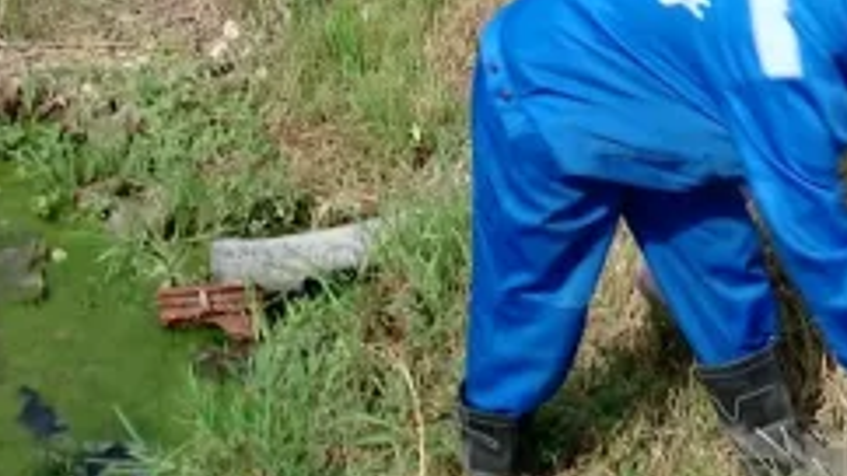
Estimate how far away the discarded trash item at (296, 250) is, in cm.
460.9
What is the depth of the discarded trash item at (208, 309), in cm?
461.7
